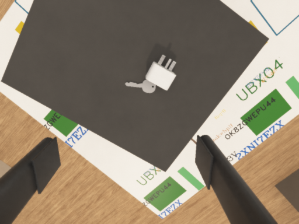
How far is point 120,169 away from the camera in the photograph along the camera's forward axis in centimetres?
43.9

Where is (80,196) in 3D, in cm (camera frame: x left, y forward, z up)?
(55.1, 156.8, -67.2)

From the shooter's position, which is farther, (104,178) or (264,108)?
(104,178)

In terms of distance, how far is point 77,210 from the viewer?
1.614 metres

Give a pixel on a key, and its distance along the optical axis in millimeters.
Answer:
(144,86), 375 millimeters

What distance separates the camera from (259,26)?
348 mm

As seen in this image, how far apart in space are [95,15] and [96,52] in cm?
6.1

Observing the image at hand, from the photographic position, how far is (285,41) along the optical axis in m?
0.356

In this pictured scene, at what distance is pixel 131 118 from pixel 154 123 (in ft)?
0.163

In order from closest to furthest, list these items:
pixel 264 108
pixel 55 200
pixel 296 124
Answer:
pixel 264 108
pixel 296 124
pixel 55 200

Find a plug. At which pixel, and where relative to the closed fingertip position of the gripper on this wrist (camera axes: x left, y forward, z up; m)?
(161, 73), offset (-0.034, 0.200, 0.089)

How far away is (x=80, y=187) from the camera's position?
154.3 centimetres

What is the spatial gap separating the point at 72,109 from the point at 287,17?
42.7cm

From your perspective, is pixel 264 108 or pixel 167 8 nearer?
pixel 167 8

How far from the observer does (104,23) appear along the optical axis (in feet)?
1.128

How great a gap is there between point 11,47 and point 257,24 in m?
0.441

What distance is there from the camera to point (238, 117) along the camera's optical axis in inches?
15.79

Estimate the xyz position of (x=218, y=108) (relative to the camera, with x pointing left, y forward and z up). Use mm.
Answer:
(-139, 395, 8)

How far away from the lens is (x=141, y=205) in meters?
1.599
